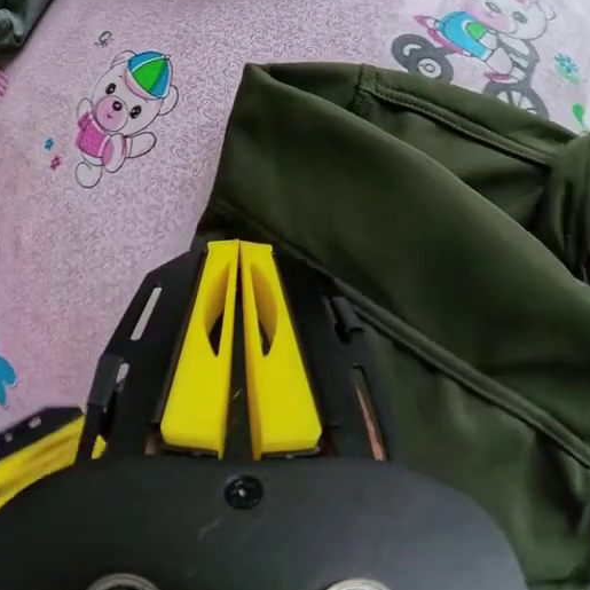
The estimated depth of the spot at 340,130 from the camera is 13 cm.
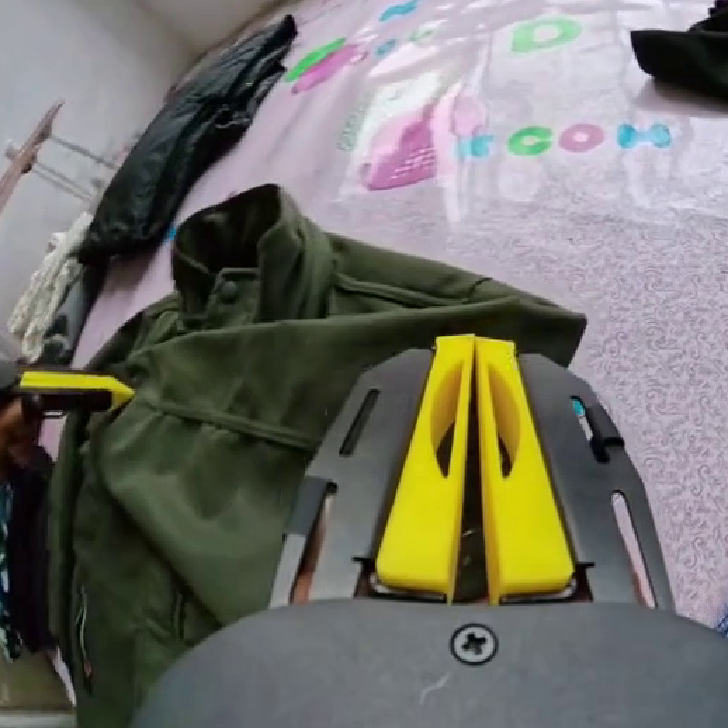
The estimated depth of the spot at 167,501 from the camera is 28 cm.
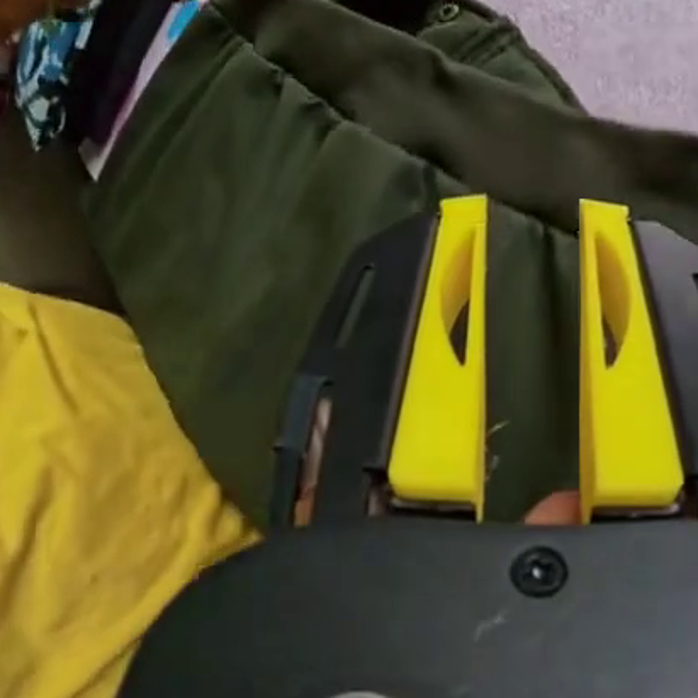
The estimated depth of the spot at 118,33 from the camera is 50 cm.
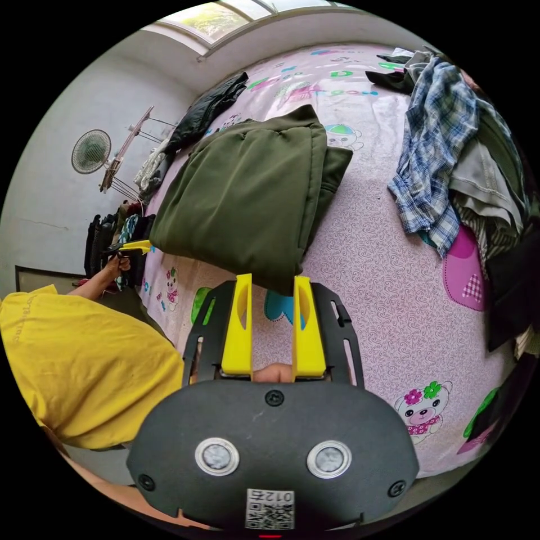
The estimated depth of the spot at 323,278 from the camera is 21 cm.
